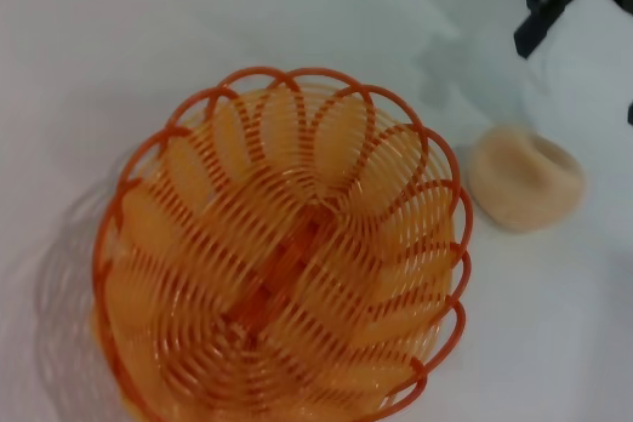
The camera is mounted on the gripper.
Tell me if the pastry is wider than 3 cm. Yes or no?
Yes.
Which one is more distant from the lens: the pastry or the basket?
The pastry.
